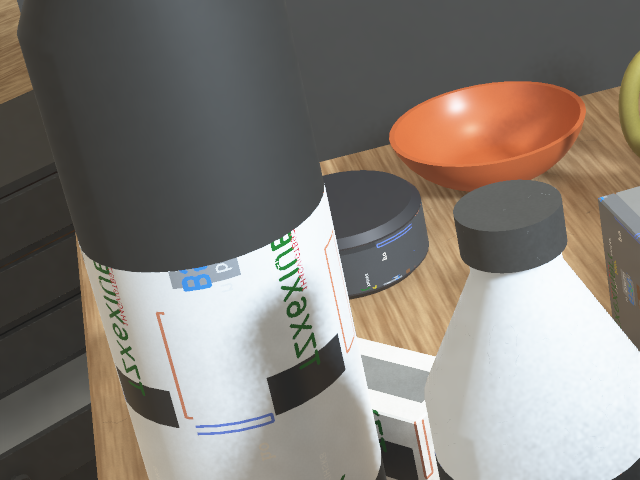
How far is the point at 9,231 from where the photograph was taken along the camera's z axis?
2.13 m

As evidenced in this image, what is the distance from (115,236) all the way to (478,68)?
672 mm

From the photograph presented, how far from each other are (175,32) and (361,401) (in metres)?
0.17

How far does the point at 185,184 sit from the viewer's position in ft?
1.63

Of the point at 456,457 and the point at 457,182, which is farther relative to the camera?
the point at 457,182

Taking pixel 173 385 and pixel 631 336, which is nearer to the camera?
pixel 173 385

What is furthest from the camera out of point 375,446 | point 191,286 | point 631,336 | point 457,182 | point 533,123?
point 533,123

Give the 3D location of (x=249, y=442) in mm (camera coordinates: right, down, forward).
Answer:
(-24, 70, 541)

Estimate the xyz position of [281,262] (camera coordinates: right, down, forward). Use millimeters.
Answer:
(-13, 7, 519)

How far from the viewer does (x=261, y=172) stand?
505mm

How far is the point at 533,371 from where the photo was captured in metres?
0.43

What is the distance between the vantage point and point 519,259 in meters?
0.42

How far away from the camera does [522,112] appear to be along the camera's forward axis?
0.91m

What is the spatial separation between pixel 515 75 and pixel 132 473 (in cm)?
56.4

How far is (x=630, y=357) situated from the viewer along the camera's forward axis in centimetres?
44.4

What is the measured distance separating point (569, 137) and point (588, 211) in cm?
4.3

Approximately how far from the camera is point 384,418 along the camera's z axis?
63.0 centimetres
